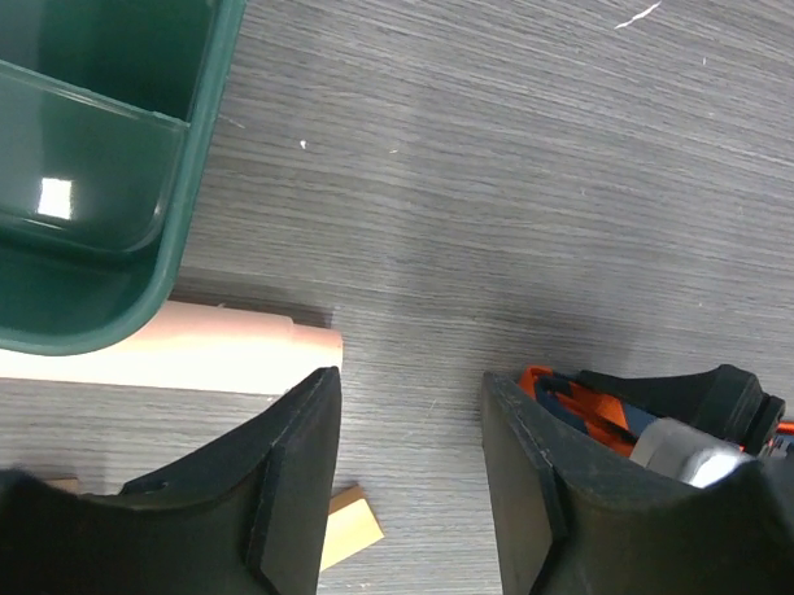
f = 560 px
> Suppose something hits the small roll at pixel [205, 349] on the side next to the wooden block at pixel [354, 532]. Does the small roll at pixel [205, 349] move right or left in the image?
left
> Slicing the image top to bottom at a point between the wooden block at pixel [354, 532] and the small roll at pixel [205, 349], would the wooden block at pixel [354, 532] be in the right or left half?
right
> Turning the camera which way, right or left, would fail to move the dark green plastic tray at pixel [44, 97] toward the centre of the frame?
right
